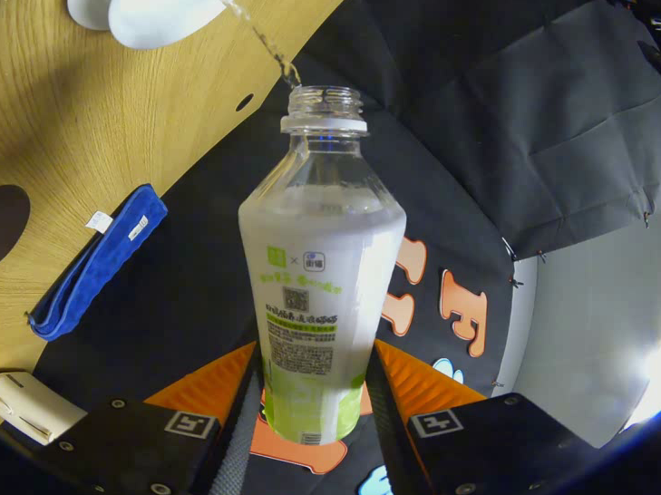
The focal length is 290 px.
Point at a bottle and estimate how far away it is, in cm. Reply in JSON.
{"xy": [323, 217], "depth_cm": 8.0}
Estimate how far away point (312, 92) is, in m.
0.091
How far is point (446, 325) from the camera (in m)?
0.727
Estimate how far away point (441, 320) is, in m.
0.721
